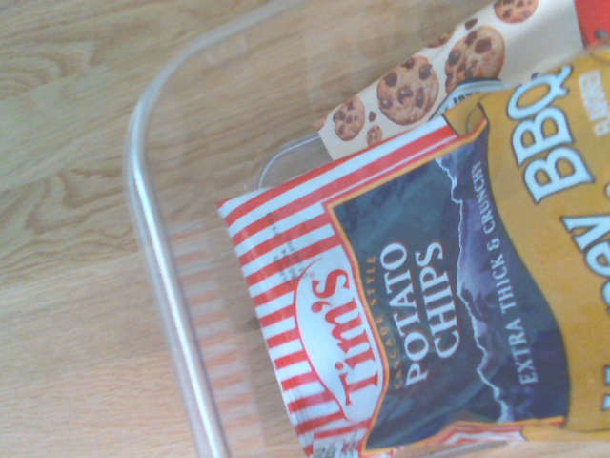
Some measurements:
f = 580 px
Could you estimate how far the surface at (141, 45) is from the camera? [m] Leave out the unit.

0.296

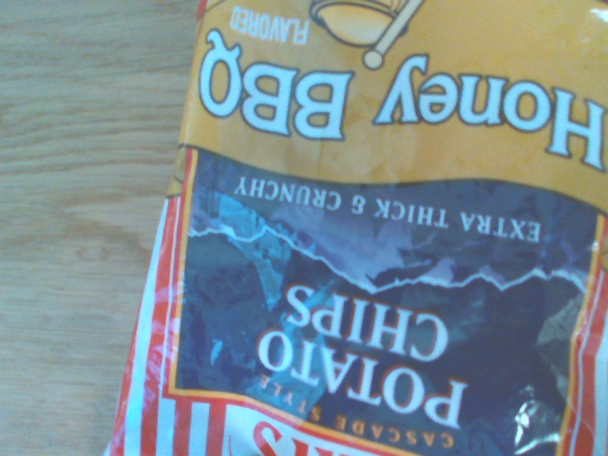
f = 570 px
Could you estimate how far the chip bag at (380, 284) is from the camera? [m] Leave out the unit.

0.124

